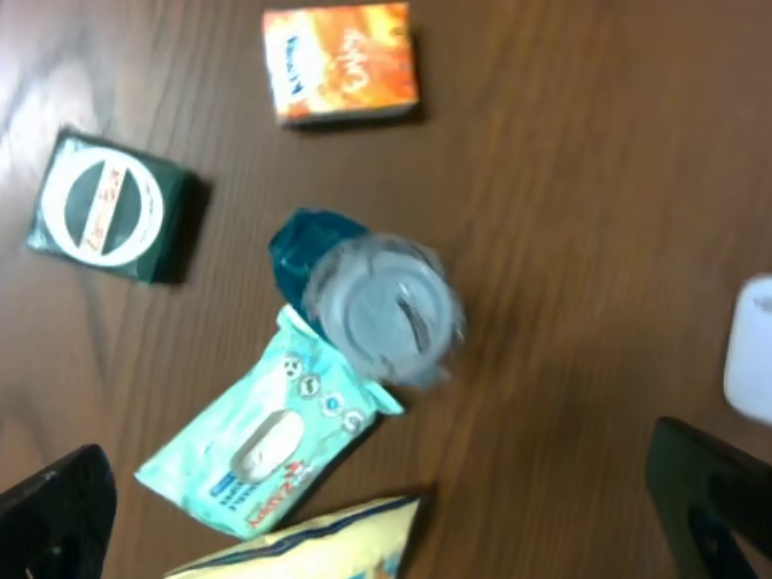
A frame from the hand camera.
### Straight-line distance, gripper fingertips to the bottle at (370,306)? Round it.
Around 5 cm, I'd say.

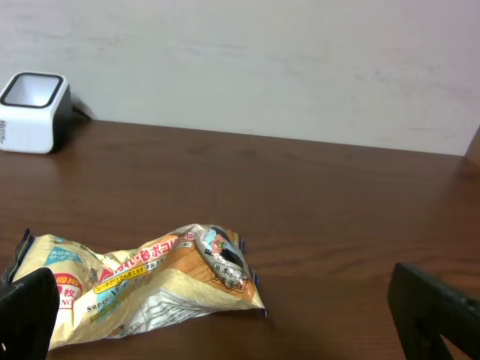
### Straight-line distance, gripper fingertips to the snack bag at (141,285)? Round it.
Around 15 cm, I'd say.

